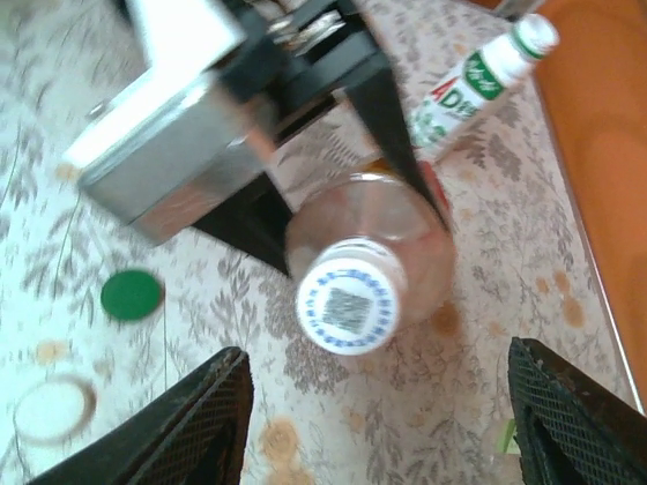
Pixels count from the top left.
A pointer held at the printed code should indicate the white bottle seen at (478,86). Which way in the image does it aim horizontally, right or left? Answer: Right.
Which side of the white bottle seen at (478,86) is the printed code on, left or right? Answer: Left.
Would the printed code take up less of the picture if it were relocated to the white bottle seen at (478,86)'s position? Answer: Yes.
